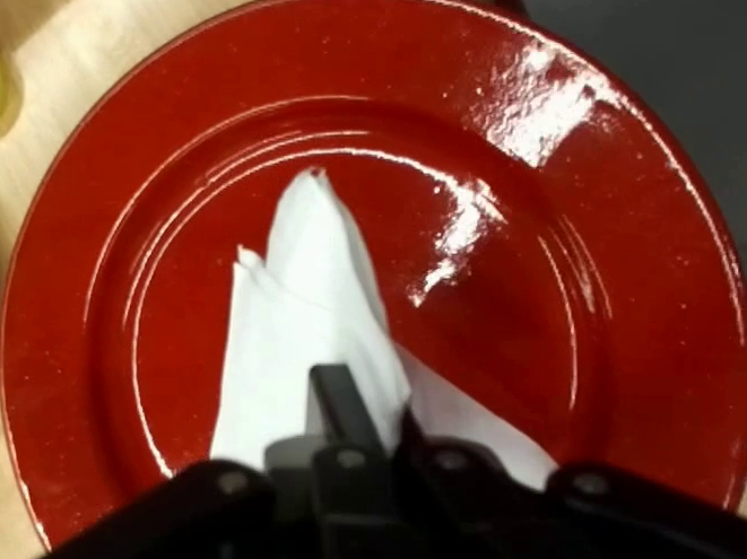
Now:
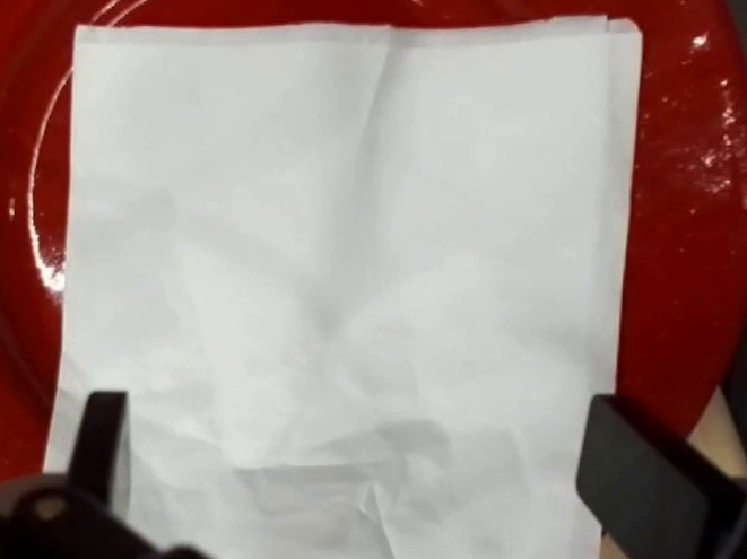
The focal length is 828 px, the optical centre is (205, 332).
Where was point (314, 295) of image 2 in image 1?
hidden
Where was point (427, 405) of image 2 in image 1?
hidden
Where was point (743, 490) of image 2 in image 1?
on the gripper
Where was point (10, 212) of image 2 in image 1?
[120, 396]
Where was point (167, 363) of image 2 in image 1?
hidden
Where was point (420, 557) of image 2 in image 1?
out of view
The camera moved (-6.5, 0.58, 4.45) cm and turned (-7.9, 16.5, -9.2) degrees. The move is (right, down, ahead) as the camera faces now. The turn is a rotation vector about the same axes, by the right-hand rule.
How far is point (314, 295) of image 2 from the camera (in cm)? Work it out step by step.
Match in image 1: hidden, so can't triangulate
Estimated depth ≈ 25.3 cm
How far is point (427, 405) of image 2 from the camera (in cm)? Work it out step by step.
Match in image 1: hidden, so can't triangulate
Estimated depth ≈ 24.7 cm
